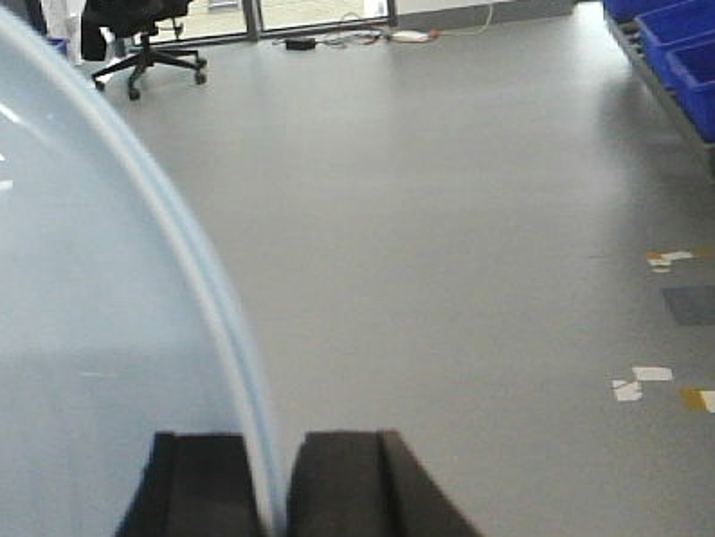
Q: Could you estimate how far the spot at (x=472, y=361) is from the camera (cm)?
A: I'd estimate 191.0 cm.
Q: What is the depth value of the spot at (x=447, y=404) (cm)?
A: 177.8 cm or so.
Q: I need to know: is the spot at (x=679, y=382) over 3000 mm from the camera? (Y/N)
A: N
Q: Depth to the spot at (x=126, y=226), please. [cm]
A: The camera is 13.3 cm from the spot at (x=126, y=226).
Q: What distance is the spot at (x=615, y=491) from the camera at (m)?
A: I'd estimate 1.529 m.
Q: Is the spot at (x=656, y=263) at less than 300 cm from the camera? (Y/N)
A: Y
